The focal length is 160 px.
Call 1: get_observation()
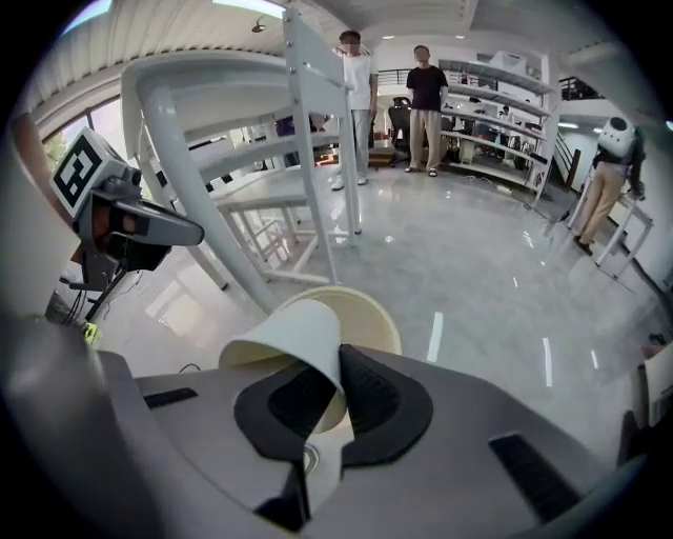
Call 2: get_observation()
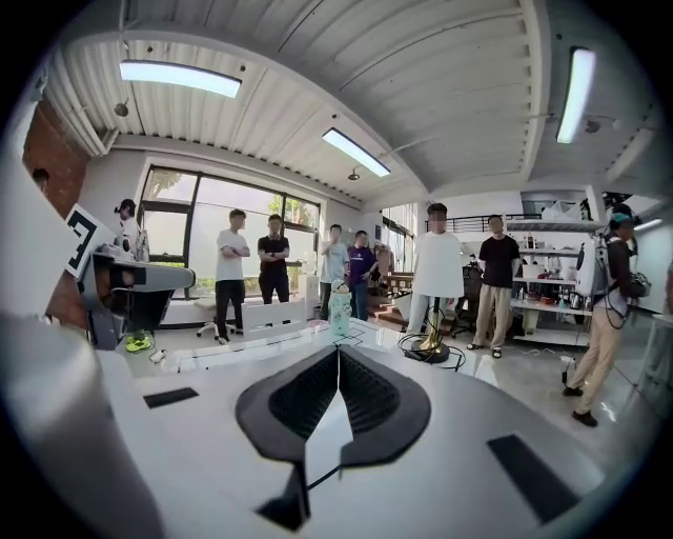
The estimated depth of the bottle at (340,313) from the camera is 61.1 centimetres.
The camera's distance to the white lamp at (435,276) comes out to 42.3 centimetres.
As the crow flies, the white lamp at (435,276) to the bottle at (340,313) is 36.8 centimetres.
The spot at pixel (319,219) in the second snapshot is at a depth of 383.7 centimetres.
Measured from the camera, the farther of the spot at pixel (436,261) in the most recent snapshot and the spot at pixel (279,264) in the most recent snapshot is the spot at pixel (279,264) in the most recent snapshot.
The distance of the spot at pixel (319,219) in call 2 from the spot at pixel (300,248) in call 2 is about 89.4 centimetres.
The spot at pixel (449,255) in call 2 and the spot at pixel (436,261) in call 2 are 4.2 centimetres apart.
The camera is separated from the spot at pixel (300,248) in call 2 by 362.1 centimetres.
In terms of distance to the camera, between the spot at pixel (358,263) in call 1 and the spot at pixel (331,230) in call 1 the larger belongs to the spot at pixel (331,230) in call 1.
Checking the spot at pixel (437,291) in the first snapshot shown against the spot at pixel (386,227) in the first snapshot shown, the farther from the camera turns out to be the spot at pixel (386,227) in the first snapshot shown.
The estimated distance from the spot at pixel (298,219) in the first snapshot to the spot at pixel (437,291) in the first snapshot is 109.6 centimetres.
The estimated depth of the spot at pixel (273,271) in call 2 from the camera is 220.7 centimetres.
